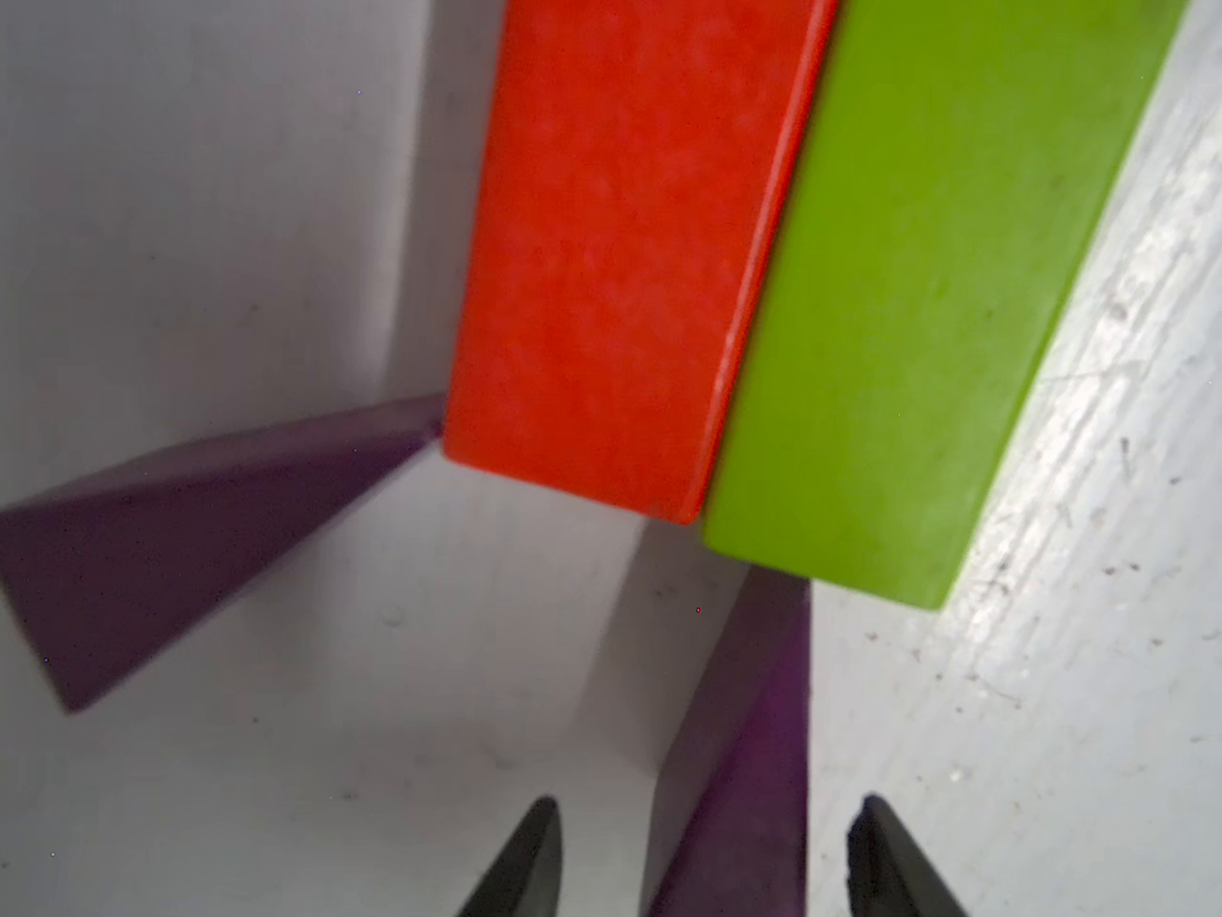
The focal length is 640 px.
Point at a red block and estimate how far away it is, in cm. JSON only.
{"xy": [674, 2], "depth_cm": 5.7}
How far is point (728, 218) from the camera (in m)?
0.062
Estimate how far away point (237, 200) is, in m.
0.092
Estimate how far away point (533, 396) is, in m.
0.068
